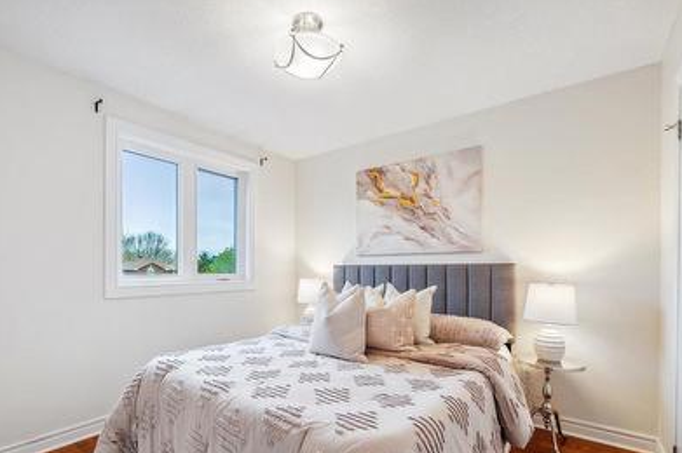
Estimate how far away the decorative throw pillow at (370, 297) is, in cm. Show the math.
Endpoints: (338, 295), (383, 297)
Real span: about 31.6 cm
Span in the image = sqrt((383 - 338)^2 + (297 - 295)^2) = 45 px
Focal length: about 350 px
Distance = focal length * real span / span in the image = 350 * 31.6 / 45 = 245.8 cm
